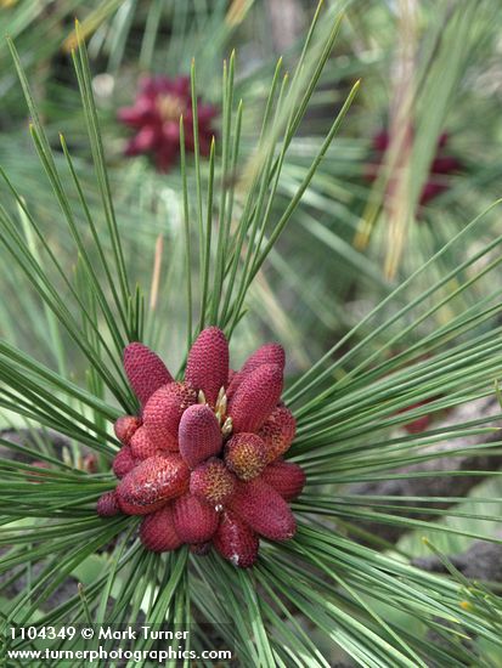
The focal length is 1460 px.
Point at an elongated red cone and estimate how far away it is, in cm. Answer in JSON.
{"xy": [208, 363], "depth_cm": 33.6}
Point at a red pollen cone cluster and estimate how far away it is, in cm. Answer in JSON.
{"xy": [207, 451], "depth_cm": 32.7}
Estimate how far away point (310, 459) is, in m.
0.36
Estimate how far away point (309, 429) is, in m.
0.36
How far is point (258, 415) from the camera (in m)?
0.33
